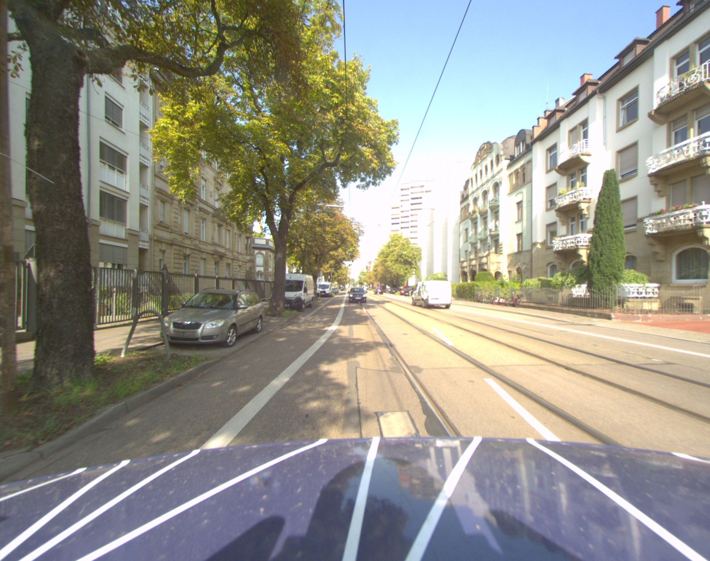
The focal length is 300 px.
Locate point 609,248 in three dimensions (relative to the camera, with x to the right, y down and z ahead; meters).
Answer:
(12.58, -1.58, 13.87)

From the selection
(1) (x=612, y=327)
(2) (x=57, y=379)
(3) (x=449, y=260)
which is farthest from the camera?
(3) (x=449, y=260)

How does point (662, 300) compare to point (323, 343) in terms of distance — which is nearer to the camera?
point (323, 343)

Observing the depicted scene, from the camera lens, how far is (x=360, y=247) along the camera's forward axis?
6678 centimetres

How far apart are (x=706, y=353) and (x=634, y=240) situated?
47.0 ft

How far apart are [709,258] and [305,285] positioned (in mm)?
21570

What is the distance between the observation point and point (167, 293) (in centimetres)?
1387

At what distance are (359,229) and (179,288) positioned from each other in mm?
20348

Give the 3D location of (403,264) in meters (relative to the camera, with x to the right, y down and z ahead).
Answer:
(10.34, -3.27, 62.21)

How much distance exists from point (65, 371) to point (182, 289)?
38.8 feet

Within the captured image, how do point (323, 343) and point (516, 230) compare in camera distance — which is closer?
point (323, 343)

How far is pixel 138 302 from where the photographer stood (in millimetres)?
12066

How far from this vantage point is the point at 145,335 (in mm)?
9765

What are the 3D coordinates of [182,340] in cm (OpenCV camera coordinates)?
(-400, 140, 732)

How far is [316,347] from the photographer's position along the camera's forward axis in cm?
837

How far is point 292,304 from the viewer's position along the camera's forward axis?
18.3 meters

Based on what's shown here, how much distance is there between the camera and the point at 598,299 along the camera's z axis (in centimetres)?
1434

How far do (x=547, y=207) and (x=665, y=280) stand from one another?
508 inches

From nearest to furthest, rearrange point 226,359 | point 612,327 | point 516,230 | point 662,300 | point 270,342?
point 226,359, point 270,342, point 612,327, point 662,300, point 516,230

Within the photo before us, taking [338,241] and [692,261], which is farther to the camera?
[338,241]

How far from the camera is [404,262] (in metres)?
62.4

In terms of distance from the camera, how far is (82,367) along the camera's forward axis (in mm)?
4380

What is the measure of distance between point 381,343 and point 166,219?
22.4 metres
